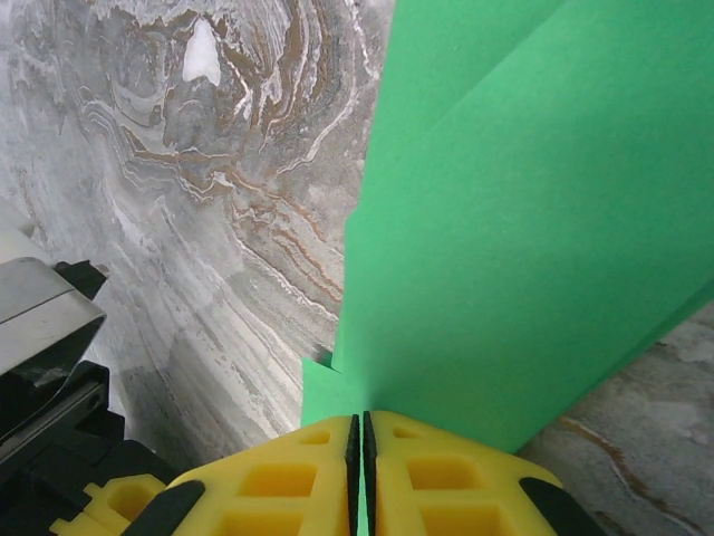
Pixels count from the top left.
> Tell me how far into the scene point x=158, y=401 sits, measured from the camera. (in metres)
0.172 metres
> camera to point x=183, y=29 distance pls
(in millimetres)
133 millimetres
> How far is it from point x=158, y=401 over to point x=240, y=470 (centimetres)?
12.3 centimetres
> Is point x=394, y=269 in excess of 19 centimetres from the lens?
No
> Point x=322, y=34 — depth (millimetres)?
96 millimetres
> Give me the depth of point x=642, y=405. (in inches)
2.5 inches
